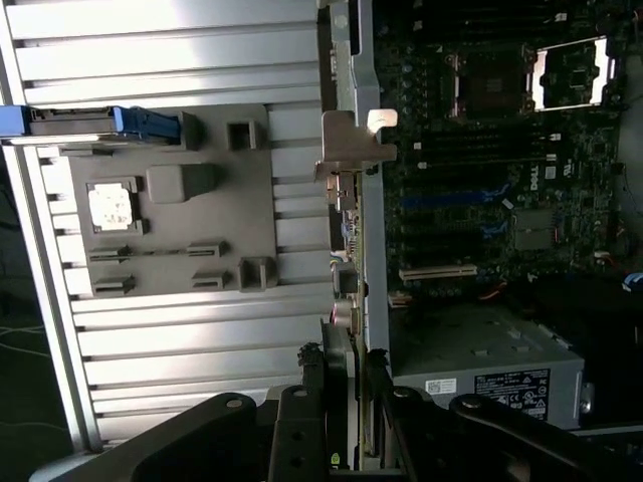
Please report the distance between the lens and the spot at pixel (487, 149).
It's roughly 42.4 centimetres from the lens.
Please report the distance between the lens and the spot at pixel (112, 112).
It's roughly 27.9 centimetres from the lens.
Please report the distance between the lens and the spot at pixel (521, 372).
It's roughly 32.5 centimetres from the lens.
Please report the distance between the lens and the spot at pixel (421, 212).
It's roughly 44.0 centimetres from the lens.
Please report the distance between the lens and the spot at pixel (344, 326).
It's roughly 15.6 centimetres from the lens.
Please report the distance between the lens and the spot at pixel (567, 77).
It's roughly 41.3 centimetres from the lens.
